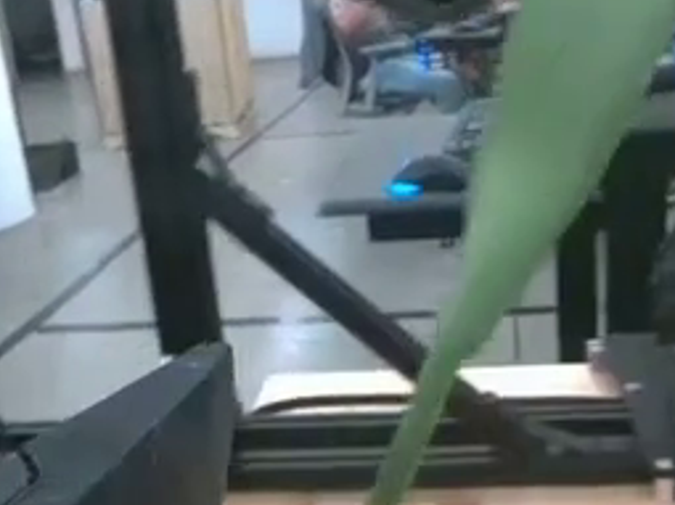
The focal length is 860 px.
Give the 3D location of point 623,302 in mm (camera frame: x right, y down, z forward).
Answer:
(356, 62, 1058)

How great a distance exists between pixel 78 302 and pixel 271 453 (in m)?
2.895

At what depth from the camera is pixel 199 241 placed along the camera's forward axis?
55.7 centimetres

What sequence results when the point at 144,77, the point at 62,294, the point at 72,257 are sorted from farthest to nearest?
the point at 72,257, the point at 62,294, the point at 144,77

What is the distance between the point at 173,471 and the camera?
8.4 centimetres

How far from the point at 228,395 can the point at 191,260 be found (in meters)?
0.464

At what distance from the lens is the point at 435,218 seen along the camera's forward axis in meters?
1.056

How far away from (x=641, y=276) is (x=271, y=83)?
4.171 metres

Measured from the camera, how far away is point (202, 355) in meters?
0.102

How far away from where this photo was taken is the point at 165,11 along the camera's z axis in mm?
514

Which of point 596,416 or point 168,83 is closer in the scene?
point 168,83

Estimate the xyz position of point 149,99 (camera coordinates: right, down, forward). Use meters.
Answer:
(-0.114, -0.094, 0.526)

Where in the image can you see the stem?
(562, 144)

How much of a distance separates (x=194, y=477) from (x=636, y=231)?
101.3 centimetres

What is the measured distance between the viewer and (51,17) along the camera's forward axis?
496.1 centimetres

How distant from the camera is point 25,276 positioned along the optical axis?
147.75 inches

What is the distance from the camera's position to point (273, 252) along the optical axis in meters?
0.554

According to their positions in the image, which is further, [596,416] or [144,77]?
[596,416]
